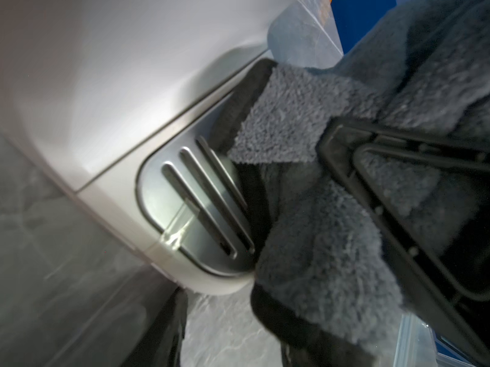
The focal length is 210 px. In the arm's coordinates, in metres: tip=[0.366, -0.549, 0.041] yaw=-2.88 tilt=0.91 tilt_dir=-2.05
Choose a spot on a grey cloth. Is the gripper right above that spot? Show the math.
Grey cloth: at (435, 74)
Spot straight below the gripper: (209, 286)
Gap right in the picture ≈ 0.020 m
Gap up in the picture ≈ 0.076 m
Picture right, in the arm's axes = (cos(yaw), sin(yaw)) = (cos(-2.88), sin(-2.88)) = (-0.966, -0.259)
Picture up, in the arm's axes = (-sin(yaw), cos(yaw)) = (0.259, -0.966)
Move = gap right × picture right + gap up × picture up = 0.020 × (-0.966, -0.259) + 0.076 × (0.259, -0.966) = (0.000, -0.079) m
Goal = tip + move = (0.366, -0.549) + (0.000, -0.079) = (0.366, -0.628) m
Distance to move = √(0.000² + (-0.079)²) = 0.079 m
Lined up (within 0.02 m)? 0.079 ≥ 0.02, so no
